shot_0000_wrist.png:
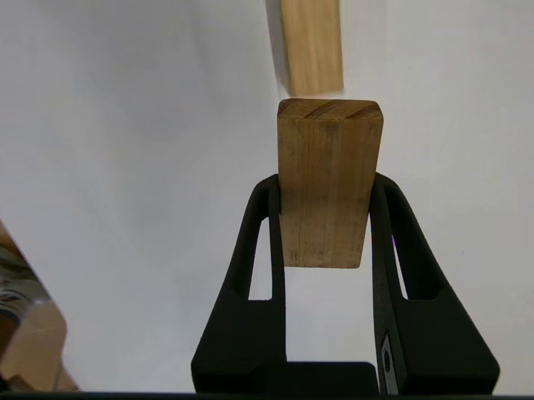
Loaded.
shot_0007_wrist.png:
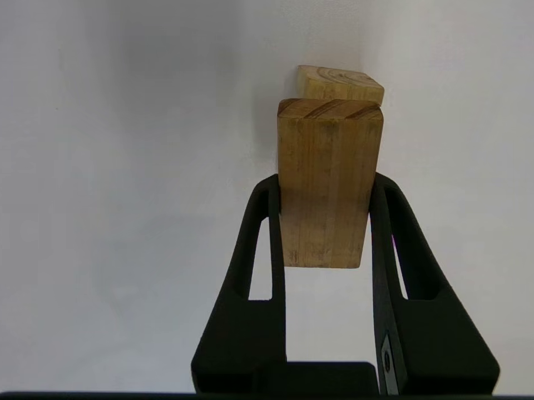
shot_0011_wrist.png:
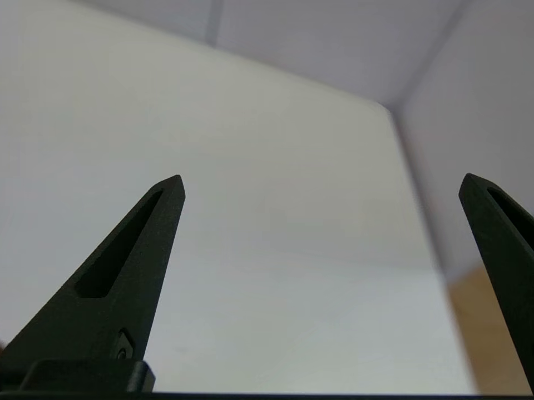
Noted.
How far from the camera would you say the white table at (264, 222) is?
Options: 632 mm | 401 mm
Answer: 401 mm
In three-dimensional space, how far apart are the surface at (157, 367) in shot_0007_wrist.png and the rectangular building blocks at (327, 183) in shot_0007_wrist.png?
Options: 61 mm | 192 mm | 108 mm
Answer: 192 mm
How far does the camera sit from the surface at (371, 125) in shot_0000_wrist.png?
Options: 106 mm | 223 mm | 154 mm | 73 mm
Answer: 106 mm
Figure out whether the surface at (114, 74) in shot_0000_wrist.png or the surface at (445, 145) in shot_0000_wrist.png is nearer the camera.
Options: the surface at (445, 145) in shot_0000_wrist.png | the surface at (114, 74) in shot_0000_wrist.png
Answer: the surface at (114, 74) in shot_0000_wrist.png
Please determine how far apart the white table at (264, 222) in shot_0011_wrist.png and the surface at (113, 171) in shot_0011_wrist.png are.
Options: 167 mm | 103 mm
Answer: 167 mm
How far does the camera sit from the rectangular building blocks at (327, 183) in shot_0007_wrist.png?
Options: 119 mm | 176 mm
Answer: 119 mm
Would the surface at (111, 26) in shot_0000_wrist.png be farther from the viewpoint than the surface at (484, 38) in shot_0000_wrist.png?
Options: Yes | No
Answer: No
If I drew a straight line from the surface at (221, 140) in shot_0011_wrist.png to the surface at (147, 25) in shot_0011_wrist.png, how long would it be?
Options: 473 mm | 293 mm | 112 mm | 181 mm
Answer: 293 mm
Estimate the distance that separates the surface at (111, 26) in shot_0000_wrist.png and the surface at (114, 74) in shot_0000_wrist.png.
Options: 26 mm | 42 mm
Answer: 26 mm
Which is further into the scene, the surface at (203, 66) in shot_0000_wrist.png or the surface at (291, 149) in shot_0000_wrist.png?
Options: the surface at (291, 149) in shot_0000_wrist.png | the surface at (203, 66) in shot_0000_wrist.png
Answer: the surface at (203, 66) in shot_0000_wrist.png
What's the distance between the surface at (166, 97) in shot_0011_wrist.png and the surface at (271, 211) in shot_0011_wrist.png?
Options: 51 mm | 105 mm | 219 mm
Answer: 219 mm
